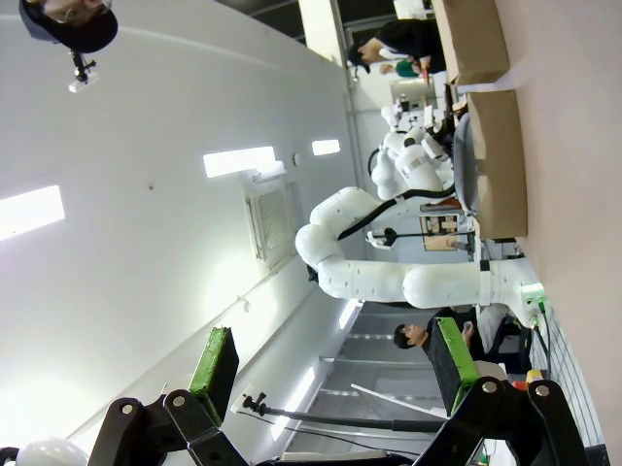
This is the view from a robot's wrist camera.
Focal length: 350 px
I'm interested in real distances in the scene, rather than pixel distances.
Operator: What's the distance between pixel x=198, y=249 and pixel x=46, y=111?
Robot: 1.42 m
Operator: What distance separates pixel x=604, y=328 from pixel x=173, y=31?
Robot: 2.75 m
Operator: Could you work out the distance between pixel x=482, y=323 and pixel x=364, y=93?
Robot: 4.96 m
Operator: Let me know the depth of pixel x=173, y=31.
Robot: 2.10 m
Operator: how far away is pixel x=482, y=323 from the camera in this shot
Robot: 2.56 m
